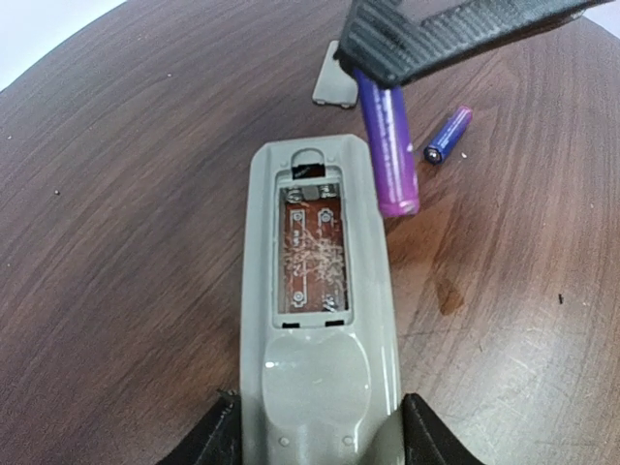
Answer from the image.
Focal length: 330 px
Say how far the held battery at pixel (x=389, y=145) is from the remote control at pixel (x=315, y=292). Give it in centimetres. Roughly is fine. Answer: 5 centimetres
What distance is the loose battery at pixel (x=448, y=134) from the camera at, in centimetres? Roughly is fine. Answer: 14 centimetres
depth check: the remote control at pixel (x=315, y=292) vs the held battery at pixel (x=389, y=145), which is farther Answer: the remote control
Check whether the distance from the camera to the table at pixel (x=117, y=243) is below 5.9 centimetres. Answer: nope
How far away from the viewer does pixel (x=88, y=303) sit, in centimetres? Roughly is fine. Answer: 12 centimetres
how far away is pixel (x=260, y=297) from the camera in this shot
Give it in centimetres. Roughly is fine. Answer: 10 centimetres
